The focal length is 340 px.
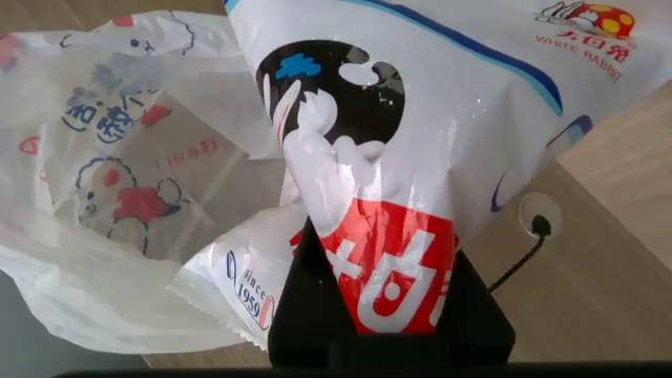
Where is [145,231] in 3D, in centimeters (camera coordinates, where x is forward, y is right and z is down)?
(31.1, -16.8, 4.0)

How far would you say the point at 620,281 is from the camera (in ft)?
1.36

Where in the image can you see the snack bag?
[421,125]

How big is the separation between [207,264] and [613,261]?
0.50 m

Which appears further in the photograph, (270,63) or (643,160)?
(643,160)

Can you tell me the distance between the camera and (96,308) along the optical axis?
0.20 meters

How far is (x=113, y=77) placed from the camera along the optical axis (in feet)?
0.97

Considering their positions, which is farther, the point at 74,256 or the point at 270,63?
the point at 74,256

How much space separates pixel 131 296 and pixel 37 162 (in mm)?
147

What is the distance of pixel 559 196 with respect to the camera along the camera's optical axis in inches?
17.17

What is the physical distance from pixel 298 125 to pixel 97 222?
12.50 inches

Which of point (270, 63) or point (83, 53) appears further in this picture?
point (83, 53)

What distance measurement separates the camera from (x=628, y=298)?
1.340 ft

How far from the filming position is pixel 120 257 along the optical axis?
22.7 centimetres

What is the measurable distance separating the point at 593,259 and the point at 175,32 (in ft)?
1.69

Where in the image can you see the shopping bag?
(105,189)

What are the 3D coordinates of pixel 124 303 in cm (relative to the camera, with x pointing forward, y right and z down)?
(20.7, -12.5, 7.0)

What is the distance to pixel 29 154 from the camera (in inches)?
10.23

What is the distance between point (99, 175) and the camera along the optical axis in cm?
31.6
